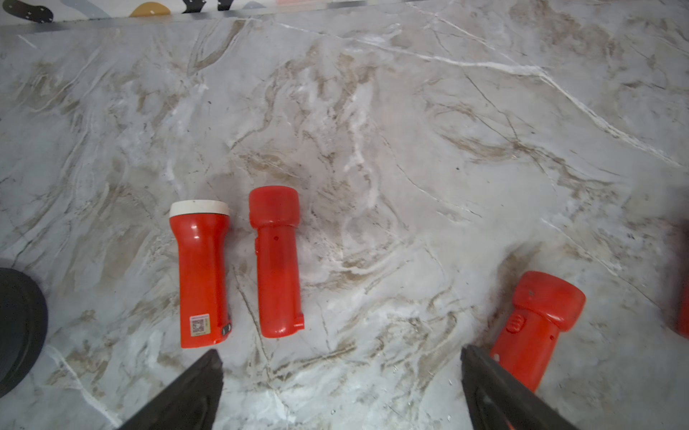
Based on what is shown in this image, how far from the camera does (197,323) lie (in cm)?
19.9

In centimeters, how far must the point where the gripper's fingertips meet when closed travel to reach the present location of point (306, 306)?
14.2

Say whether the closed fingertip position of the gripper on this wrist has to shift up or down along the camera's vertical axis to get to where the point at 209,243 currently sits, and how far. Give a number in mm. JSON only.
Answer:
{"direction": "up", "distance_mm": 34}

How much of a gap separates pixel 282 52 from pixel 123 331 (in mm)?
324

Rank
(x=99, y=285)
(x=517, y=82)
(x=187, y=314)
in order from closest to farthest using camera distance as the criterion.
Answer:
(x=187, y=314) < (x=99, y=285) < (x=517, y=82)

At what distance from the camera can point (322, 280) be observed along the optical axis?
0.237 m

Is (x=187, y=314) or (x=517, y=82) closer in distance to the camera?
(x=187, y=314)

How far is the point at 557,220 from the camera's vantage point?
0.828 feet

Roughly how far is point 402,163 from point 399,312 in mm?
145

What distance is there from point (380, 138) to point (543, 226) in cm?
19.2

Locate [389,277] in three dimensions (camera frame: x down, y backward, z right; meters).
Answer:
(0.050, -0.238, 0.048)

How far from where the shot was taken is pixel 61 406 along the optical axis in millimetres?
211

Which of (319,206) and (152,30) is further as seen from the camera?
(152,30)

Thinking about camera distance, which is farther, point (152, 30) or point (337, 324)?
point (152, 30)

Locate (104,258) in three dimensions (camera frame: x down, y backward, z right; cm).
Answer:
(3.1, -23.7, -23.2)

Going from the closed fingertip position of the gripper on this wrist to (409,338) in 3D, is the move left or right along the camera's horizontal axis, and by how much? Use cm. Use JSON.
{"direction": "right", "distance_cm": 6.5}

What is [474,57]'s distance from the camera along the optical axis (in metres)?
0.294

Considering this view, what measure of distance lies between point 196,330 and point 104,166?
0.664 feet

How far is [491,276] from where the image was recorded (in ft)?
0.786

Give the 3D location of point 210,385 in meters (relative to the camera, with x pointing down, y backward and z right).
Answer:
(0.053, -0.084, -0.045)

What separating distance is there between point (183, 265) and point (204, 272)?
0.73 inches

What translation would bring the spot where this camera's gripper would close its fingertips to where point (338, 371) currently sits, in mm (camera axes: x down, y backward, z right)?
(76, -125, -2)

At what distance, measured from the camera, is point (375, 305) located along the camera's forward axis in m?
0.232

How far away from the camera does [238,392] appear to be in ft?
0.707

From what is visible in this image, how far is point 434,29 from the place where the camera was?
0.991 feet

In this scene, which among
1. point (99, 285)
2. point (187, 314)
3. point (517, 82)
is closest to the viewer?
point (187, 314)

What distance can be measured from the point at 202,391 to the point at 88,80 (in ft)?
1.242
